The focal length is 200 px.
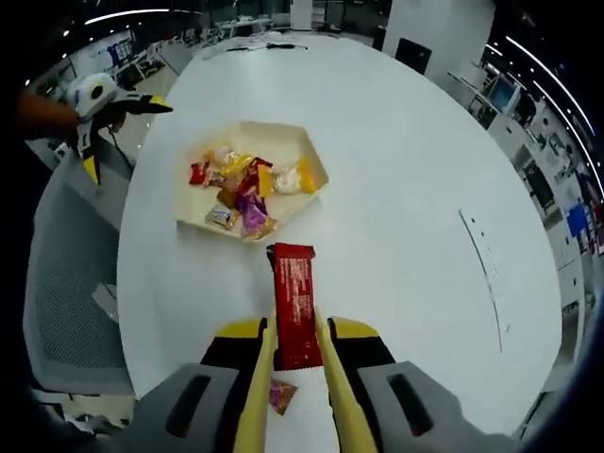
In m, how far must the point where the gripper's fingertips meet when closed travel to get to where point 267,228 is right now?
0.104

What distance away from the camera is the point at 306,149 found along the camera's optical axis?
280mm

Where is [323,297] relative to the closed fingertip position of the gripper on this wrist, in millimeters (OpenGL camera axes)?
(16, -19, -84)

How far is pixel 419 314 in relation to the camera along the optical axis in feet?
0.662

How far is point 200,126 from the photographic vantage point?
342mm

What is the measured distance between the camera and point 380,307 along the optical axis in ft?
0.681

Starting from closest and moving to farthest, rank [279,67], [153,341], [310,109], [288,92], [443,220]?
[153,341], [443,220], [310,109], [288,92], [279,67]

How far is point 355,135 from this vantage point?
336 mm

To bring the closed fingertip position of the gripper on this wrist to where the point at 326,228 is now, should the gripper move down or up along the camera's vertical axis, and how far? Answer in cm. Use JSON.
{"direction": "up", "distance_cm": 5.8}

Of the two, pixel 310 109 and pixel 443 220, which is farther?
pixel 310 109

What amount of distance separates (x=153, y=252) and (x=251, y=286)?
154 mm

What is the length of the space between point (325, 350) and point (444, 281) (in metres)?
0.241

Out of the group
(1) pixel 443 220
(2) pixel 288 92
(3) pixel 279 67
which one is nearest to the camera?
(1) pixel 443 220

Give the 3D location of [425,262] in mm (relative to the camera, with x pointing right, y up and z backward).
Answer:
(174, -43, -232)

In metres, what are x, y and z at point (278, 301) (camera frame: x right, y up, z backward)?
(-0.013, -0.049, -0.131)

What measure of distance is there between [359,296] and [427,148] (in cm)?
35.5

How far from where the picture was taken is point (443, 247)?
24.2 cm

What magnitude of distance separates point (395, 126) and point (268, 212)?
352 mm

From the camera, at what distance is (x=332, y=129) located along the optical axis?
340 millimetres

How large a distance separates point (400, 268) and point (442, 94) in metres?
0.901

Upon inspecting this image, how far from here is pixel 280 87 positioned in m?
0.422

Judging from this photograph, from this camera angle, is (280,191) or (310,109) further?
(310,109)

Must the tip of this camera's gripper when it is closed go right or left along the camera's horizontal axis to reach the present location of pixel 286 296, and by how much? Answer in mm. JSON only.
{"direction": "left", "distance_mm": 20}

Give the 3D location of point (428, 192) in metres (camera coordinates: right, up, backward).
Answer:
(0.225, 0.068, -0.287)

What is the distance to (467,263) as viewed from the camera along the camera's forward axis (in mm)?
231

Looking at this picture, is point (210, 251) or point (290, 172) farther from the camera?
point (290, 172)

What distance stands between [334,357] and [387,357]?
0.86 inches
